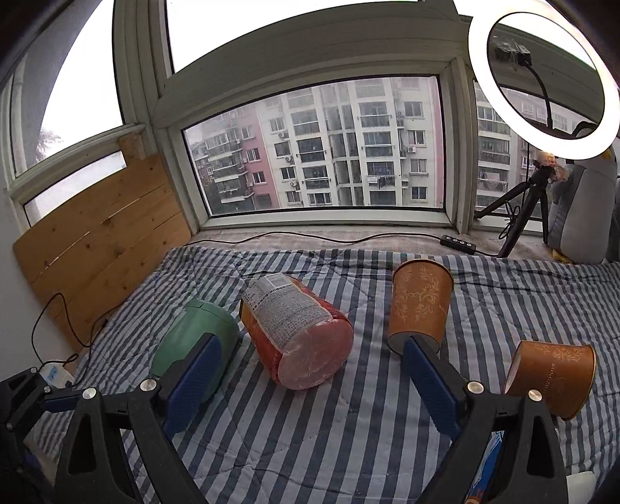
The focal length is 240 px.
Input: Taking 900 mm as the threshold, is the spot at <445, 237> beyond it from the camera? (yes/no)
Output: No.
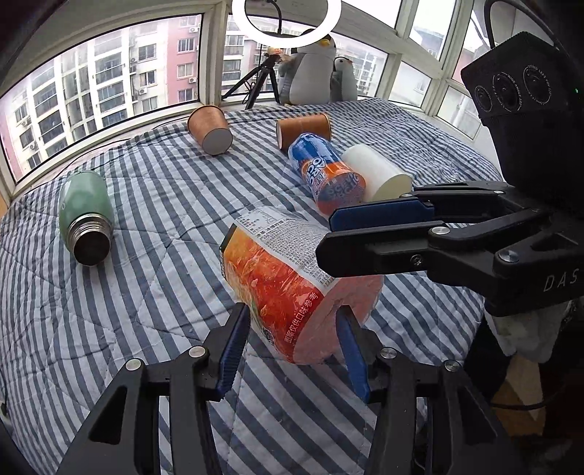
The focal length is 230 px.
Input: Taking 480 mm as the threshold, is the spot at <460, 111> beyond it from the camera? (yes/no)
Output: Yes.
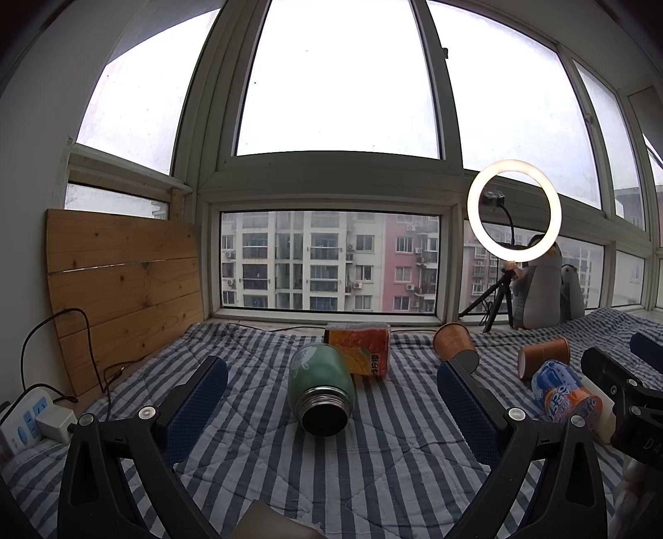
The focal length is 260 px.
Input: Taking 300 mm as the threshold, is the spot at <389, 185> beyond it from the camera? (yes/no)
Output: Yes.
